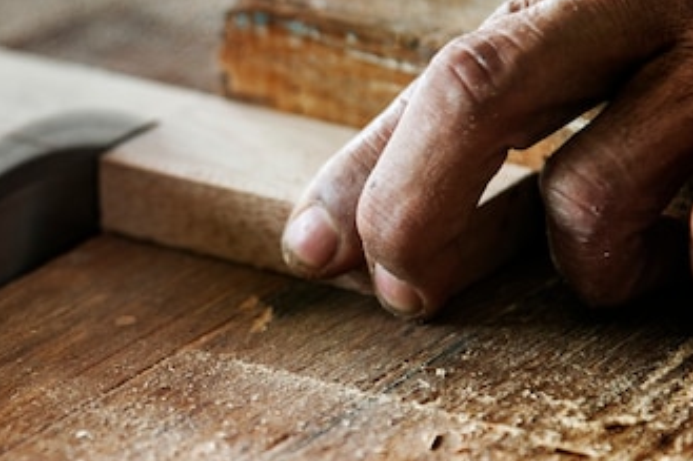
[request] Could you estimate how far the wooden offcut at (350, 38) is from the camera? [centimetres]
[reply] 67.9 centimetres.
